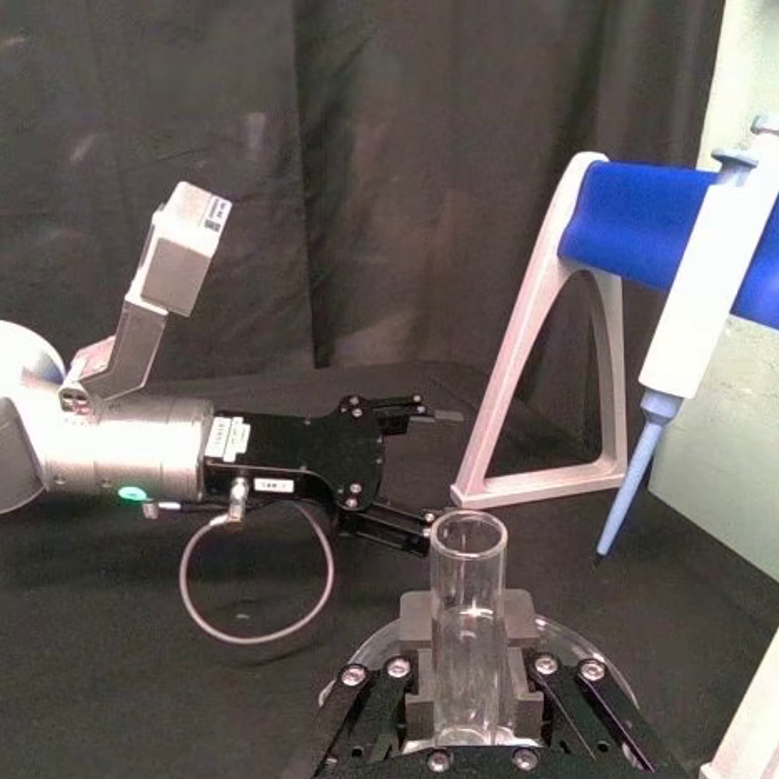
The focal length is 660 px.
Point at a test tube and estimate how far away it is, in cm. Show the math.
Location: (456, 574)
Opposite edges: (432, 628), (502, 628)
Apparent size = 502 - 432 = 70 px
True size: about 1.5 cm
Distance from the camera = focal length * true size / apparent size = 660 * 1.5 / 70 = 14.1 cm
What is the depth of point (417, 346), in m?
0.872
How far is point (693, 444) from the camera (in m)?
0.913
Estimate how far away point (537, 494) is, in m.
0.557
